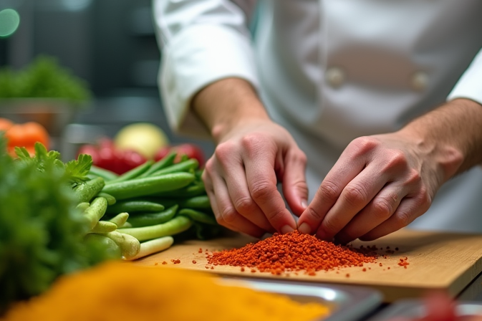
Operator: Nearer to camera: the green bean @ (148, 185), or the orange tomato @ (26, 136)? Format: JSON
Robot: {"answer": "green bean"}
